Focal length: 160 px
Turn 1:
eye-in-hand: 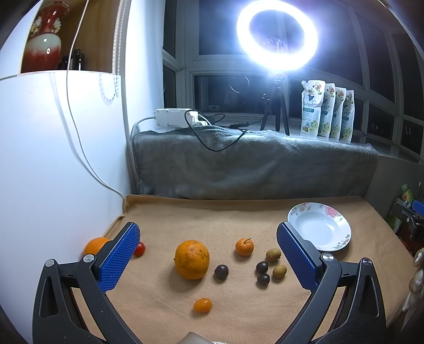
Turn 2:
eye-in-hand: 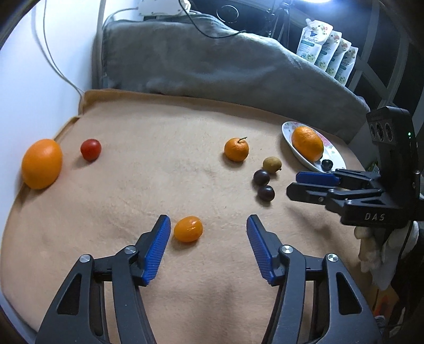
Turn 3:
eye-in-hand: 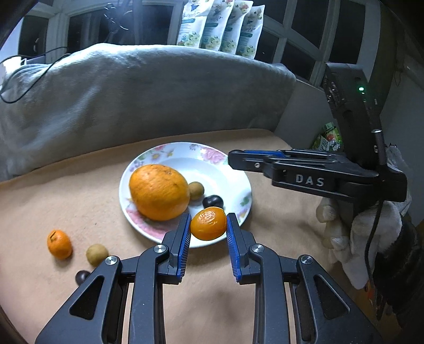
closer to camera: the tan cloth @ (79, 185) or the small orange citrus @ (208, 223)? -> small orange citrus
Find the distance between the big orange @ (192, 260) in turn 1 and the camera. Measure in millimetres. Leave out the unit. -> 228
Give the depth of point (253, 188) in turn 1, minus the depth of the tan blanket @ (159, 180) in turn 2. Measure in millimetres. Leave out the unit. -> 219
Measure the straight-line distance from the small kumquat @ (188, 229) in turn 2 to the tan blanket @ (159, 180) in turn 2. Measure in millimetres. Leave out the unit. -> 81
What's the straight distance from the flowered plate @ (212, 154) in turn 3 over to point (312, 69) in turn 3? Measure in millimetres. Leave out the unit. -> 1962
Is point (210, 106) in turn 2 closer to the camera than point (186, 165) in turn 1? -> Yes
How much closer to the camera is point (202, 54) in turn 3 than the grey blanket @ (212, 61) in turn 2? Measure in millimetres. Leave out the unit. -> 51
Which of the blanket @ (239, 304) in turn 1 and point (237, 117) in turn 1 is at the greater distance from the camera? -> point (237, 117) in turn 1
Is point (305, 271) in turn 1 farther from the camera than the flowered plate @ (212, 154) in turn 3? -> No
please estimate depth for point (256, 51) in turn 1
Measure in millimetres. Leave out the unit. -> 374
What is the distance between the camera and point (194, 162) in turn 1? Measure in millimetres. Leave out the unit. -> 418
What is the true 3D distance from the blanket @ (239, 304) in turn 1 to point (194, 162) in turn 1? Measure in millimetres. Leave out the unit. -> 338
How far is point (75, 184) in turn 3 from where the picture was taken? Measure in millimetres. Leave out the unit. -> 204
